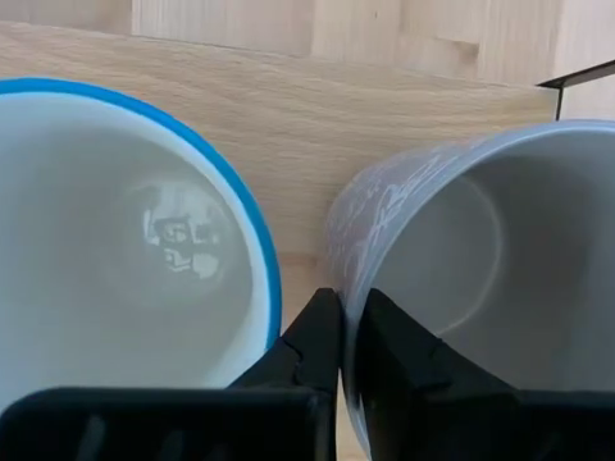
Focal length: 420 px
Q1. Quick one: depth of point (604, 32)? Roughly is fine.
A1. 9 in

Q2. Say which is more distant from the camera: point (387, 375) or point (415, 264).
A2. Point (415, 264)

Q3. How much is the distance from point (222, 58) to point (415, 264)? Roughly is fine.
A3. 5 in

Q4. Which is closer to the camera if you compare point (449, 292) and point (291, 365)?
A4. Point (291, 365)

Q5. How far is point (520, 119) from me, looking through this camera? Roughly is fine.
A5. 8 in

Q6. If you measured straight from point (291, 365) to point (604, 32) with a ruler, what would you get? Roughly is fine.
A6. 11 in

